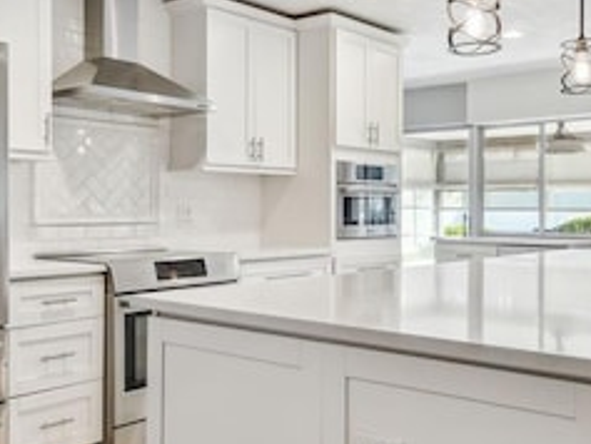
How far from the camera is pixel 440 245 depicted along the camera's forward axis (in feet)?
22.6

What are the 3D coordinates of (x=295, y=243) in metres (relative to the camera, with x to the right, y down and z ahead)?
(0.01, 0.13, 4.74)

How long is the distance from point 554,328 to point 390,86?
3.83m

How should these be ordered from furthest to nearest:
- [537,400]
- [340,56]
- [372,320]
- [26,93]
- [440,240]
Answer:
[440,240]
[340,56]
[26,93]
[372,320]
[537,400]

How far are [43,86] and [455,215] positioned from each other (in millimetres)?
4627

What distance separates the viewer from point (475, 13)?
214 cm

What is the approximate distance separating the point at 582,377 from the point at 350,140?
3.64 m

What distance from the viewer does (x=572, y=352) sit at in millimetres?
1162

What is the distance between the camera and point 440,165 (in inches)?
288

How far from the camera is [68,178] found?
3.89 metres

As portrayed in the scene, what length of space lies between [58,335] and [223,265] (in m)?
0.90

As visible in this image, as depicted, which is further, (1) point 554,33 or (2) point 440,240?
(2) point 440,240

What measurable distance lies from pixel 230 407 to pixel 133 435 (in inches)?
77.5

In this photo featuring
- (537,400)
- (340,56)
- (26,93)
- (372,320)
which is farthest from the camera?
(340,56)

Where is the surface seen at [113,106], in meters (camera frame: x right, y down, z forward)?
(-0.94, -0.61, 3.96)

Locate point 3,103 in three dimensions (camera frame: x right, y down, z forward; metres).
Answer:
(-1.10, -0.45, 2.89)

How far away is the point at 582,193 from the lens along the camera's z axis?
6240 millimetres

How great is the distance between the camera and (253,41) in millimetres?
4476

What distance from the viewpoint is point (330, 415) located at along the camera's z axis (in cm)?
151

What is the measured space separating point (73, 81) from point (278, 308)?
228 cm

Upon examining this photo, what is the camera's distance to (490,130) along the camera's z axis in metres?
6.83

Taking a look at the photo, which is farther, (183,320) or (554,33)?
(554,33)

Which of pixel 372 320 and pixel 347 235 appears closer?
pixel 372 320
